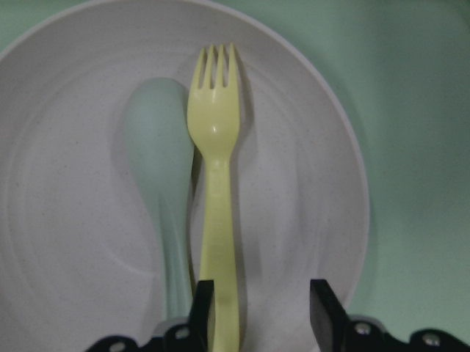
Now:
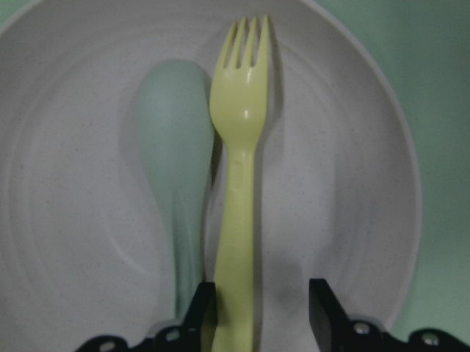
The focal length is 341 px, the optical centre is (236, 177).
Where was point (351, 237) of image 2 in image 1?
[315, 225]
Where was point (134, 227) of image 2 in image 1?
[123, 231]
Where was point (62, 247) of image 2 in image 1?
[58, 254]
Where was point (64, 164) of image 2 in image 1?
[56, 179]
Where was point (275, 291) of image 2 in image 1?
[251, 279]
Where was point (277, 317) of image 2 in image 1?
[256, 301]
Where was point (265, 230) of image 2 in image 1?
[239, 225]
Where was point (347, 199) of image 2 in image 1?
[309, 192]
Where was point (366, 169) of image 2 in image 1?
[323, 164]
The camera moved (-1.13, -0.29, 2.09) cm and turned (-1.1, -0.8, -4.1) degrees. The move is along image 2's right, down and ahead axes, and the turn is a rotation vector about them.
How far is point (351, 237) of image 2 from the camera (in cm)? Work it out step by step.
Match in image 1: (315, 225)
Lens distortion: small
Without the rotation = (315, 225) rotated by (1.1, 0.8, 4.1) degrees = (316, 224)
Parallax in x = 316 - 351 = -35 px
Pixels from centre = 316 - 236 = 80 px
Depth = (focal length · move right - pixels from centre · move ahead) / parallax = (341 · (-1.13) - 80 · 2.09) / (-35) = (-385.33 - 167.2) / (-35) = -552.53 / (-35) = 15.8 cm
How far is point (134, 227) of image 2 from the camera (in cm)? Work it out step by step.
Match in image 1: (123, 231)
Lens distortion: small
Without the rotation = (123, 231) rotated by (1.1, 0.8, 4.1) degrees = (125, 216)
Parallax in y = 216 - 227 = -11 px
Pixels from centre = 216 - 177 = 39 px
Depth = (focal length · move down - pixels from centre · move ahead) / parallax = (341 · (-0.29) - 39 · 2.09) / (-11) = (-98.89 - 81.51) / (-11) = -180.4 / (-11) = 16.4 cm
